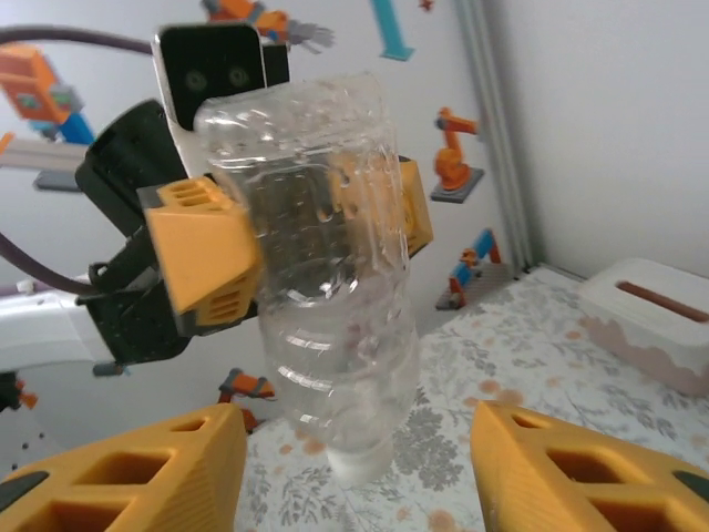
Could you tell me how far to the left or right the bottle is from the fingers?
Left by 0.9 centimetres.
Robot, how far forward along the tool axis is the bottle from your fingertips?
5.2 centimetres.
